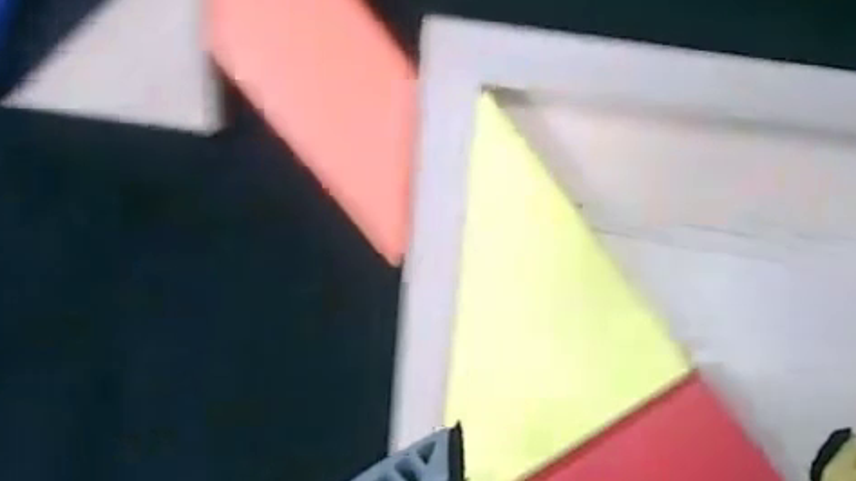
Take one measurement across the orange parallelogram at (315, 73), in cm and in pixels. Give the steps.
Real size ~ 2.7 cm
Edge pixels: (265, 115), (378, 22)
Apparent size = sqrt((378 - 265)**2 + (115 - 22)**2) = 146 px
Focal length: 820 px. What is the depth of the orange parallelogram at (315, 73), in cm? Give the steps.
Distance = focal length * real size / apparent size = 820 * 2.7 / 146 = 15.2 cm
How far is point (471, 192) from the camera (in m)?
0.154
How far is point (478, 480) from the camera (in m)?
0.183
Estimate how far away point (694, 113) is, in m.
0.151
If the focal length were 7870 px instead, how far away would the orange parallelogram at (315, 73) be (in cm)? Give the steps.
Distance = focal length * real size / apparent size = 7870 * 2.7 / 146 = 145.5 cm
